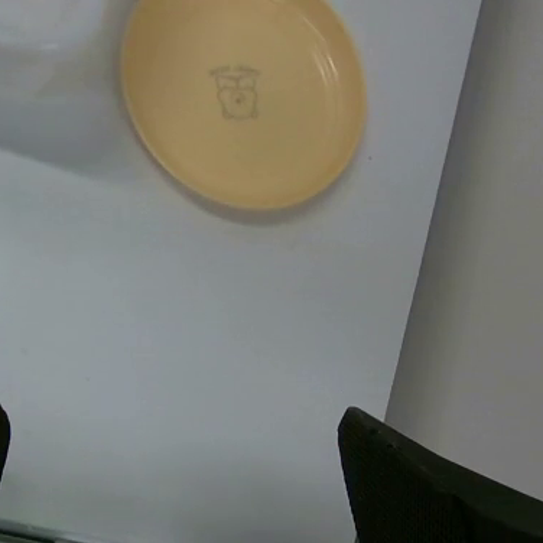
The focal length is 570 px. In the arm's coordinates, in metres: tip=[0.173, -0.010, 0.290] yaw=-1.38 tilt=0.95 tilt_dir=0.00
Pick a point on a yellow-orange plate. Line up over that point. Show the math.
Yellow-orange plate: at (244, 90)
Where the gripper would land: (92, 386)
Error right in the image ≈ 0.116 m
Error up in the image ≈ 0.235 m
Image right, in the arm's axes = (cos(yaw), sin(yaw)) = (cos(-1.38), sin(-1.38)) = (0.190, -0.982)
Image up, in the arm's axes = (-sin(yaw), cos(yaw)) = (0.982, 0.190)
Move = error right × image right + error up × image up = 0.116 × (0.190, -0.982) + 0.235 × (0.982, 0.190) = (0.253, -0.069) m
Target = tip + move = (0.173, -0.010) + (0.253, -0.069) = (0.426, -0.079) m
Distance to move = √(0.253² + (-0.069)²) = 0.262 m
Lined up before moving (within 0.02 m)? 0.262 ≥ 0.02, so no
